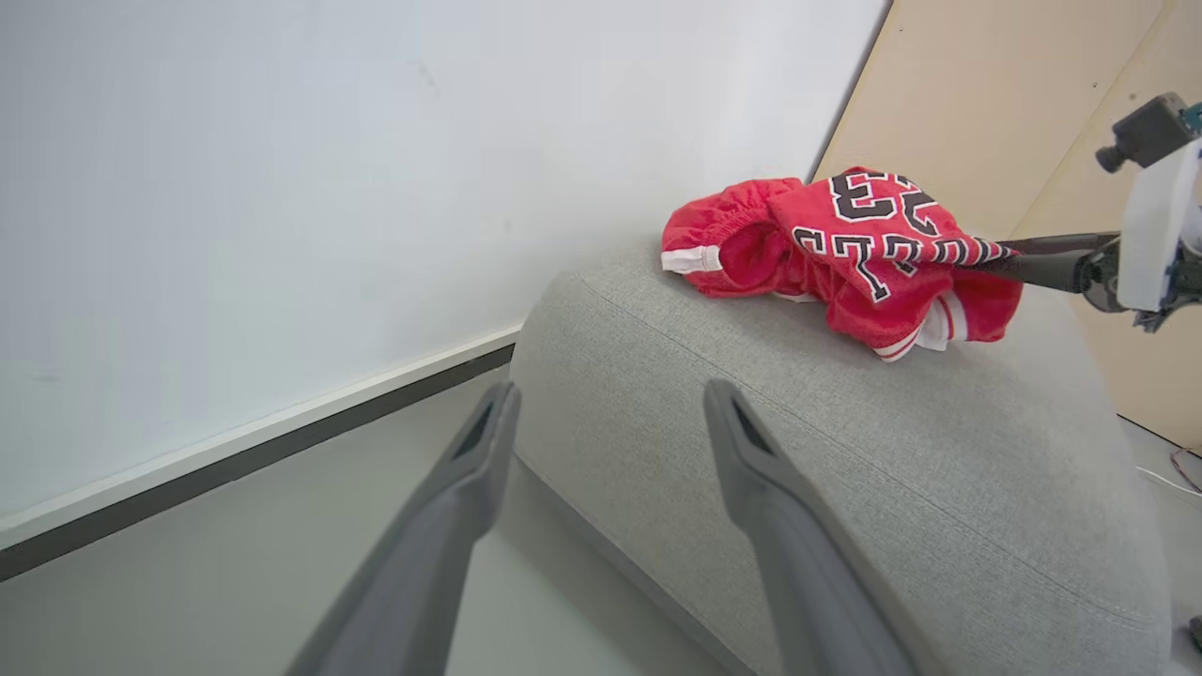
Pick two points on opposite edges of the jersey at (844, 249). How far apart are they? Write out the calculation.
Actual span ≈ 26.4 cm
Endpoints: (703, 198), (1013, 311)
Span in pixels = √((1013 - 703)² + (311 - 198)²) = 330 px
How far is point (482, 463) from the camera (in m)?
0.082
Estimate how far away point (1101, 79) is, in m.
0.933
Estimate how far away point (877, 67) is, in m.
1.165
